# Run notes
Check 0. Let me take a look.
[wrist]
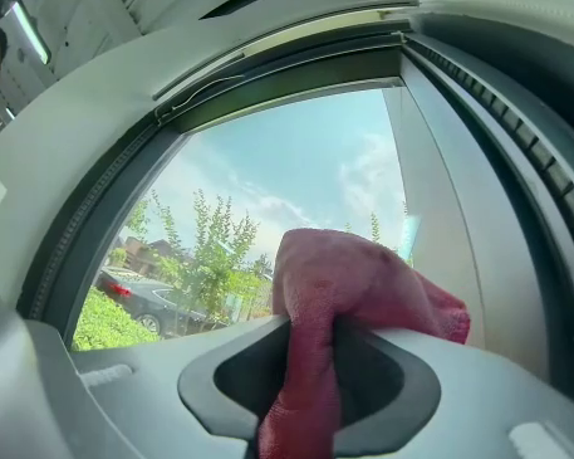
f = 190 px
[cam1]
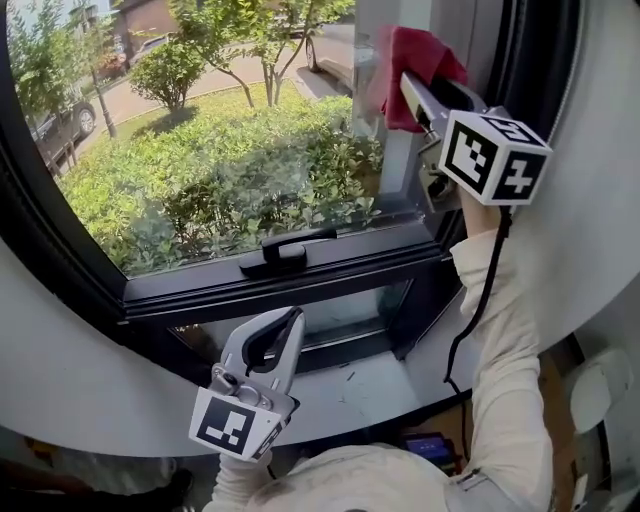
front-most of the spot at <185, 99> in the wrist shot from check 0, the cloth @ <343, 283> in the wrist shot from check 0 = The cloth @ <343, 283> in the wrist shot from check 0
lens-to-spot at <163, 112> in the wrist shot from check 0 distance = 0.476 m
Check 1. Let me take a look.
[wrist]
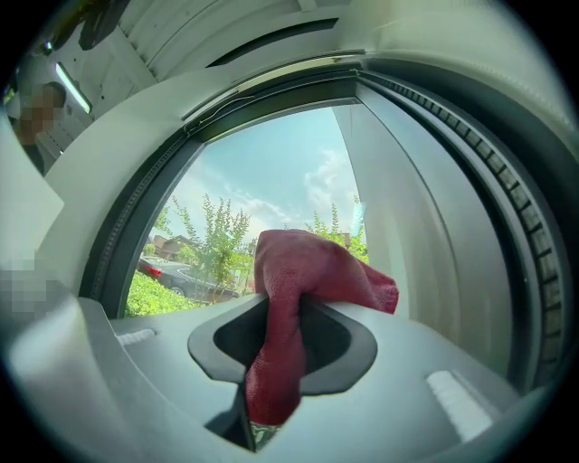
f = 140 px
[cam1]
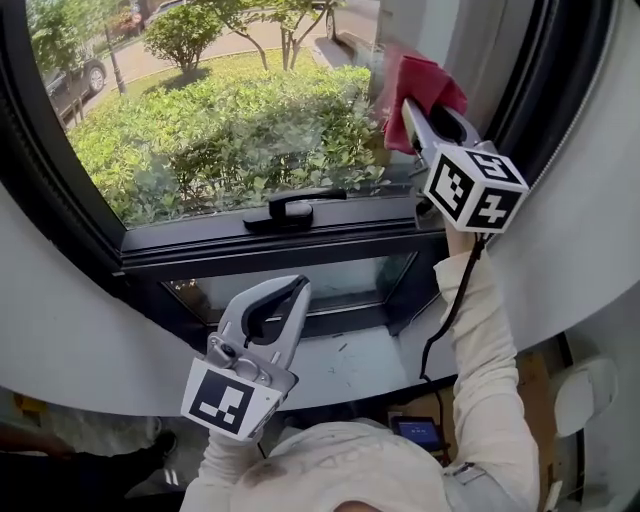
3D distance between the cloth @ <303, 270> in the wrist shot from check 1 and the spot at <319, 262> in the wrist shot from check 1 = 0.014 m
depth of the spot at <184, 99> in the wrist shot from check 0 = 0.429 m
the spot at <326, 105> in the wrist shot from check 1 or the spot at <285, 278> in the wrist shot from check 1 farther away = The spot at <326, 105> in the wrist shot from check 1
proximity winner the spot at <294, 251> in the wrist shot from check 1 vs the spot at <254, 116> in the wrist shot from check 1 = The spot at <294, 251> in the wrist shot from check 1
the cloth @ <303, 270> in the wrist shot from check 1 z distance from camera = 0.096 m
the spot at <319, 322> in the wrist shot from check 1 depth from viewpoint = 0.073 m
